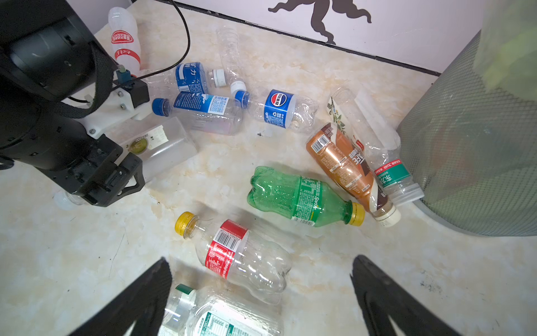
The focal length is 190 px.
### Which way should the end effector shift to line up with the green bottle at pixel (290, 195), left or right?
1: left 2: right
2

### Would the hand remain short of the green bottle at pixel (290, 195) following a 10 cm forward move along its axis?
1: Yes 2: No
1

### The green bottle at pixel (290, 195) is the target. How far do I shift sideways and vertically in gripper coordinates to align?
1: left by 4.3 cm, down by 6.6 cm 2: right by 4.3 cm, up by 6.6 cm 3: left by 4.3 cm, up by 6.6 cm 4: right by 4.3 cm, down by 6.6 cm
4

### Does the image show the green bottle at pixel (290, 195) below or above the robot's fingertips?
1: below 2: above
2

